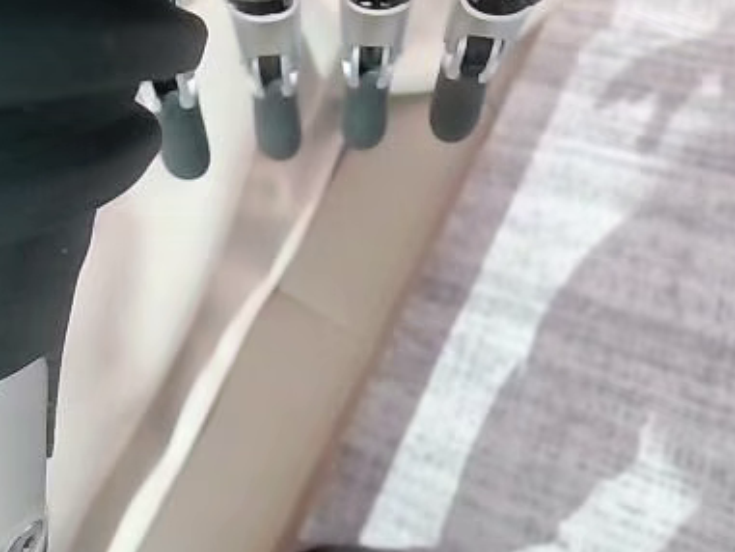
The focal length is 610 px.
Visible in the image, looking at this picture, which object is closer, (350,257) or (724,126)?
(350,257)

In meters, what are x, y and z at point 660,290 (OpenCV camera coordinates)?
(0.252, 0.012, 0.562)

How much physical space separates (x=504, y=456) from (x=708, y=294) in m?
0.22

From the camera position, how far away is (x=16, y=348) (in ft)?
0.20

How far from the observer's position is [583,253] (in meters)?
0.58

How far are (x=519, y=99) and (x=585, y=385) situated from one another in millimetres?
293

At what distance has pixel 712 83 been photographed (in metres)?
0.62

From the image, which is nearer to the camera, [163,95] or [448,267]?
[163,95]

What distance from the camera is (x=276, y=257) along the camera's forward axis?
1.278 feet

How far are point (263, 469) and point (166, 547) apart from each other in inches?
2.69

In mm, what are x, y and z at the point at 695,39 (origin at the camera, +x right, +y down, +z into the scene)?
(320, -234, 633)

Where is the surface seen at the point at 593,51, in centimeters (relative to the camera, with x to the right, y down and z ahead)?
(22.8, -23.0, 64.6)

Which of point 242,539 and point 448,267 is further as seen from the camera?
point 448,267

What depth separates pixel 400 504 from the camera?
21.00 inches

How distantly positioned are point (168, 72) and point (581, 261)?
1.835ft

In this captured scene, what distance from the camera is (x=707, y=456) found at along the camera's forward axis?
0.52m

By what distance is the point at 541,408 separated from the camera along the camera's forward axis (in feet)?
1.78

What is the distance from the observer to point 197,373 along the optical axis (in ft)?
1.19

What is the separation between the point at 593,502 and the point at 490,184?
29.6 cm

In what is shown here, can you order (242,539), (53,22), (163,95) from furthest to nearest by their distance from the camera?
(242,539) → (163,95) → (53,22)

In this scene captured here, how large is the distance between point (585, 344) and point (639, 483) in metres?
0.12

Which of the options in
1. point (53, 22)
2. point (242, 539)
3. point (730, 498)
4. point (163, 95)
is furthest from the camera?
point (730, 498)

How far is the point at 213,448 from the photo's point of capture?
360mm
